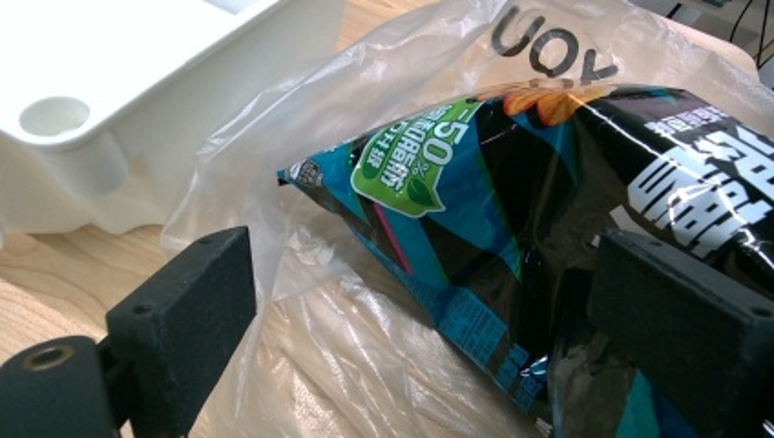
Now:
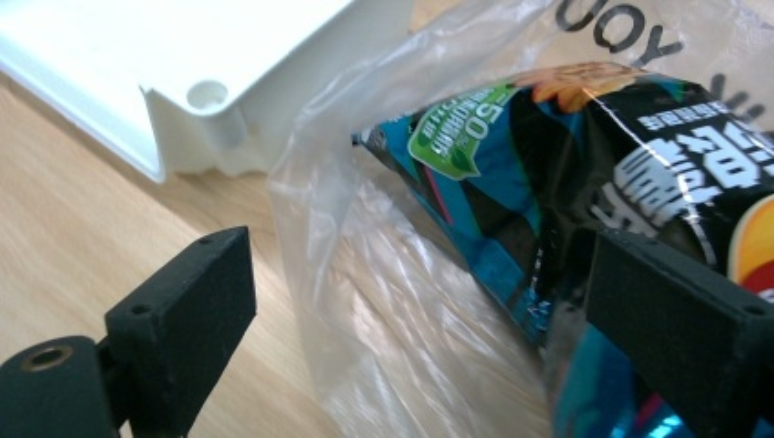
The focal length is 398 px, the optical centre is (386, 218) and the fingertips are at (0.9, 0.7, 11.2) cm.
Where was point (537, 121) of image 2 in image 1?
[511, 139]
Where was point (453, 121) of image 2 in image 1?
[406, 145]
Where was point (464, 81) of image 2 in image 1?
[405, 106]
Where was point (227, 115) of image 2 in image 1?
[91, 144]
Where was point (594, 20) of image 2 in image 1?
[529, 44]
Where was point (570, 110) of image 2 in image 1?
[554, 121]
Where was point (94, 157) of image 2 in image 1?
out of view
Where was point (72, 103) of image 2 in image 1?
out of view
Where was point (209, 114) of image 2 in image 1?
[58, 142]
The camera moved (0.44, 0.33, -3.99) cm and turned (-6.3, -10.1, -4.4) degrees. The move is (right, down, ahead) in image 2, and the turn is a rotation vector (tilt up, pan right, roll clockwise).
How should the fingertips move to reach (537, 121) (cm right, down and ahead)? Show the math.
In image 1: (511, 139)
Lens distortion: small
With the camera's turn undone = (511, 139) rotated by (6.3, 10.1, 4.4) degrees = (607, 98)
Shift in x = 607 − 537 = 70 px
Pixels from centre = 607 − 386 = 221 px
Depth = (focal length × move right − pixels from centre × move ahead) ÷ shift = (398 × 0.44 − 221 × (-3.99)) ÷ 70 = (175.12 − (-881.79)) ÷ 70 = 1056.91 ÷ 70 = 15.1 cm
Right of the camera = (x − centre x) × depth ÷ focal length = (537 − 386) × 15.1 ÷ 398 = 5.7 cm
Down from the camera = (y − centre y) × depth ÷ focal length = (121 − 218) × 15.1 ÷ 398 = -3.7 cm
Offset = (right, down, depth) − fingertips = (5.7, -3.7, 15.1) − (0.9, 0.7, 11.2) = (4.8, -4.4, 3.9) cm
Between the fingers? no
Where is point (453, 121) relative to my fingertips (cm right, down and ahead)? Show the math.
In image 1: (406, 145)
Lens distortion: small
With the camera's turn undone = (406, 145) rotated by (6.3, 10.1, 4.4) degrees = (487, 101)
Shift in x = 487 − 453 = 34 px
Pixels from centre = 487 − 386 = 101 px
Depth = (focal length × move right − pixels from centre × move ahead) ÷ shift = (398 × 0.44 − 101 × (-3.99)) ÷ 34 = (175.12 − (-402.99)) ÷ 34 = 578.11 ÷ 34 = 17.0 cm
Right of the camera = (x − centre x) × depth ÷ focal length = (453 − 386) × 17.0 ÷ 398 = 2.9 cm
Down from the camera = (y − centre y) × depth ÷ focal length = (121 − 218) × 17.0 ÷ 398 = -4.1 cm
Offset = (right, down, depth) − fingertips = (2.9, -4.1, 17.0) − (0.9, 0.7, 11.2) = (2.0, -4.8, 5.8) cm
Between the fingers? no
